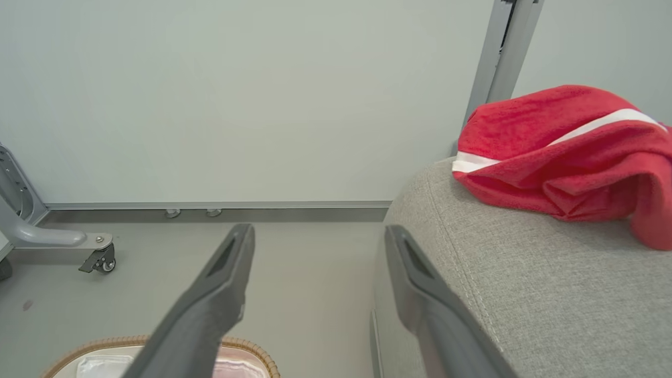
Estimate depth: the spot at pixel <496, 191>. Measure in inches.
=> 11.9 in.
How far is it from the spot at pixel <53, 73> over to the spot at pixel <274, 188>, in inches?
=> 18.4 in.
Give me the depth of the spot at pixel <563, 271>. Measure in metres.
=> 0.242 m.
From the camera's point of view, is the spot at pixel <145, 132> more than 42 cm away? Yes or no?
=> Yes.
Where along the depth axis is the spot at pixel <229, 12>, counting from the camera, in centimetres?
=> 52.8 cm.
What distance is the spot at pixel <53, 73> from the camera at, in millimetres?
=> 556 mm.
